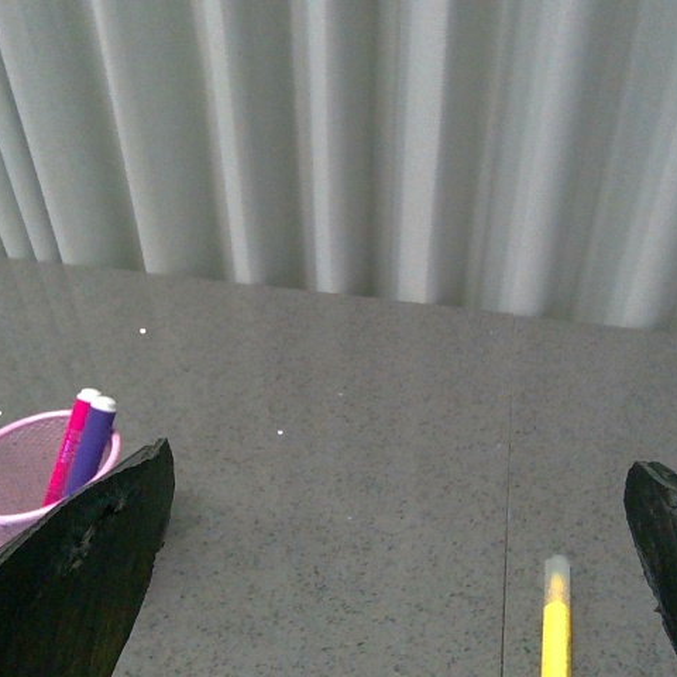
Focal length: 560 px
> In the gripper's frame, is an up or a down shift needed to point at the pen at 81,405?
down
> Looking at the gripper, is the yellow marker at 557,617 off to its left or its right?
right
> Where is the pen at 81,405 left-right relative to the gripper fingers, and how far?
0.173 m left
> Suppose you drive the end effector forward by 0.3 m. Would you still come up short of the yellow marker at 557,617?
no
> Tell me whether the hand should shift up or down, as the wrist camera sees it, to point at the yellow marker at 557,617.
down
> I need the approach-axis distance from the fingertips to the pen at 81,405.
~0.195 m
